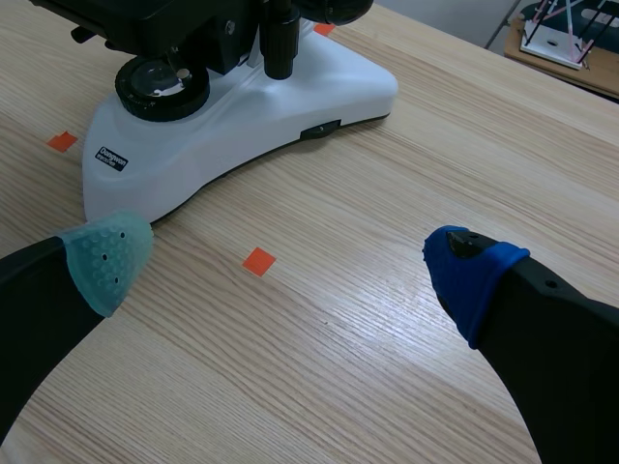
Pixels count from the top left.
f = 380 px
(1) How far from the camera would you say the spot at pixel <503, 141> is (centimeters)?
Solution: 40 centimeters
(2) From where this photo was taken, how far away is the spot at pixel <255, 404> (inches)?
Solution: 10 inches
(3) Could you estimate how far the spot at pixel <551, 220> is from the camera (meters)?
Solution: 0.35 meters
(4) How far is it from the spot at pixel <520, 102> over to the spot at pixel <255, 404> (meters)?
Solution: 0.42 meters
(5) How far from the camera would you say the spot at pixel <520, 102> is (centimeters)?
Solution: 43 centimeters
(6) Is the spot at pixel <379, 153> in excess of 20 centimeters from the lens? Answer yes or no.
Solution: yes
